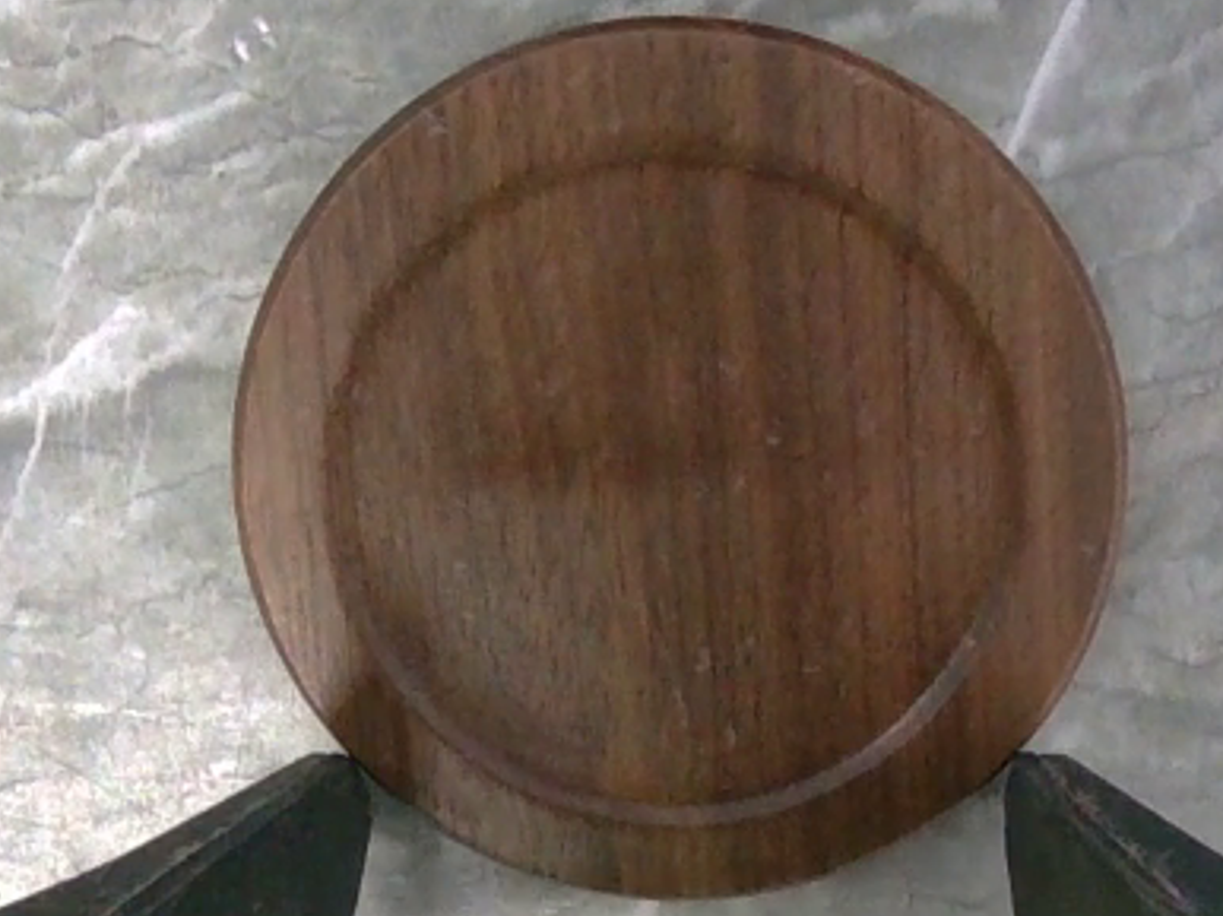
[request] the dark brown coaster at (685,438), width
(A) 9 cm
(B) 6 cm
(C) 14 cm
[reply] A
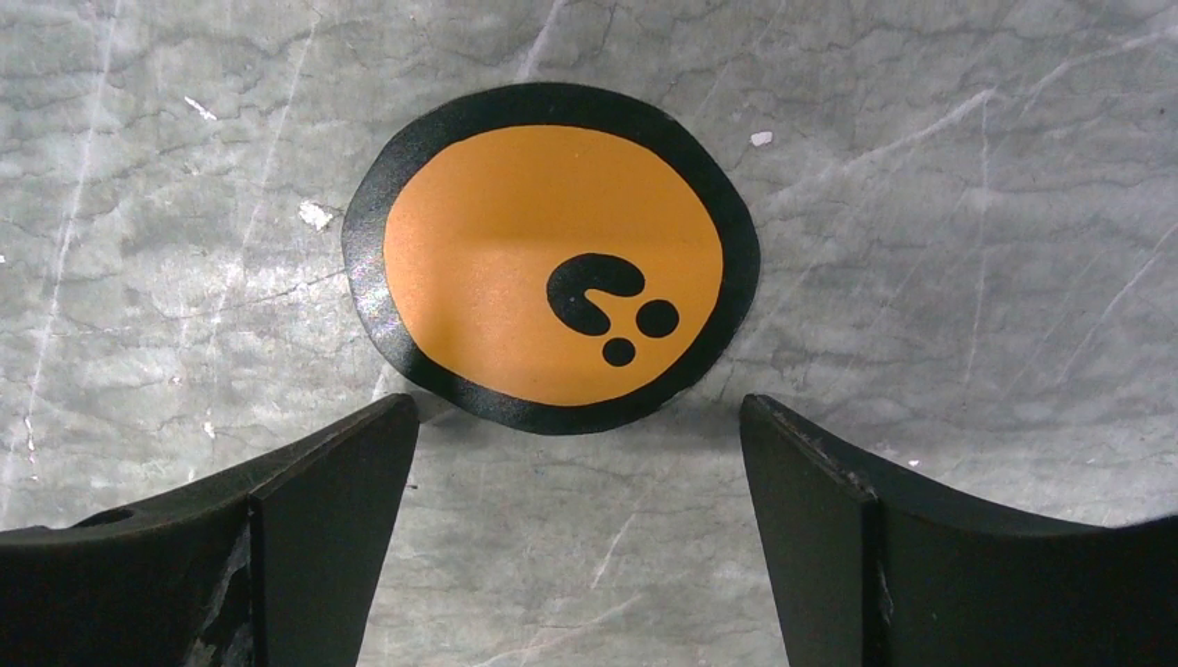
[request] the black orange-faced coaster at (553,253), width
(A) 9 cm
(B) 15 cm
(C) 24 cm
(D) 5 cm
[reply] A
